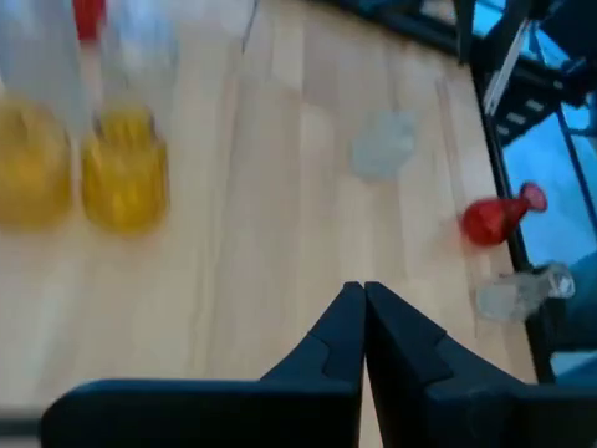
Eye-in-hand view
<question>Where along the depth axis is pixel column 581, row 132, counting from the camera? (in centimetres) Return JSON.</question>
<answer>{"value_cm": 273.7}</answer>
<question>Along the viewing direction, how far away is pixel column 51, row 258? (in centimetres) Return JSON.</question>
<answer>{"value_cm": 30.8}</answer>
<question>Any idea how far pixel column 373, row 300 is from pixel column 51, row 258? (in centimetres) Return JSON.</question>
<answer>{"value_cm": 29.5}</answer>
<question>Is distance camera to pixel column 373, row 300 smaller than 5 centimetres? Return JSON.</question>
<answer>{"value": false}</answer>
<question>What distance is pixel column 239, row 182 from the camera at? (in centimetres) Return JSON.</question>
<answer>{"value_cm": 45.2}</answer>
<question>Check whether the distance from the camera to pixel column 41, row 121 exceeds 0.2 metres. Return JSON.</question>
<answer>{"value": true}</answer>
